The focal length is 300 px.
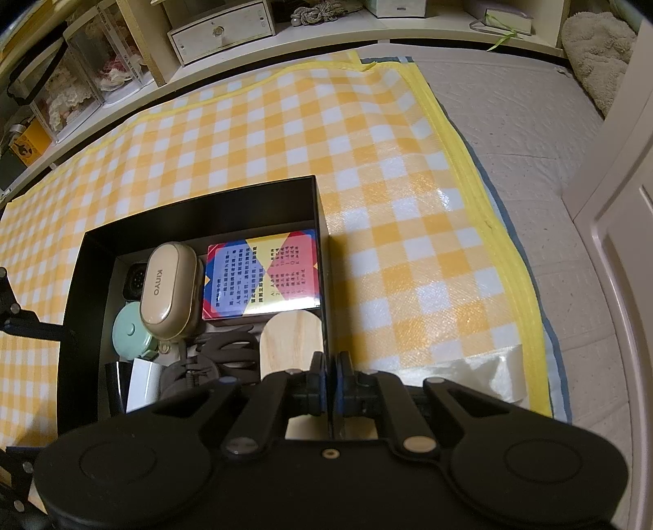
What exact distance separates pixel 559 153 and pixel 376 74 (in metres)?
0.233

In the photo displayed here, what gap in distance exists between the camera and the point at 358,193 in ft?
0.774

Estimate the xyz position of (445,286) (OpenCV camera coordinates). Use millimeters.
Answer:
(73, 2, 190)

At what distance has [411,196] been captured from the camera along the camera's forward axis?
227 millimetres

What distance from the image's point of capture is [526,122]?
279 mm

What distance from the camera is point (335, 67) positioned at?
0.955ft

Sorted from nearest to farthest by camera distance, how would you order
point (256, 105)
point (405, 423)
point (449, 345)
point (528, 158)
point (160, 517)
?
point (160, 517)
point (405, 423)
point (449, 345)
point (528, 158)
point (256, 105)

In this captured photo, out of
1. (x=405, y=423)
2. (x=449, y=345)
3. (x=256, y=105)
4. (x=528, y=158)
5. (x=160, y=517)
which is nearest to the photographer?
(x=160, y=517)

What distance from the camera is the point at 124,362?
0.614 ft

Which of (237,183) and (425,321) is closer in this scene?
(425,321)

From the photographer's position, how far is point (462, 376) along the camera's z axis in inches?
6.30

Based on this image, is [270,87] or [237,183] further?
[270,87]

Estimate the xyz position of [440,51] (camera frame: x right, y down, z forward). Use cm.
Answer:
(16.2, -35.5, 34.4)

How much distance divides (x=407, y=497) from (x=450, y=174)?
0.239 meters

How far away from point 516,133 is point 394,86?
151 mm

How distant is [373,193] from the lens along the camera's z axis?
23.4 centimetres

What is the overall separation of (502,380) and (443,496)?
135mm

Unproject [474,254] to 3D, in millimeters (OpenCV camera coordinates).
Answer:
(96, -20, 194)

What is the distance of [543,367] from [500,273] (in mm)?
69

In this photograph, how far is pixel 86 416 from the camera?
15.9 cm

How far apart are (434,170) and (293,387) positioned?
0.209m

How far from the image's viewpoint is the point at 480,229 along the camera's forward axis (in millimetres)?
205

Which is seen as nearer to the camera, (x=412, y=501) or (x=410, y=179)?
(x=412, y=501)
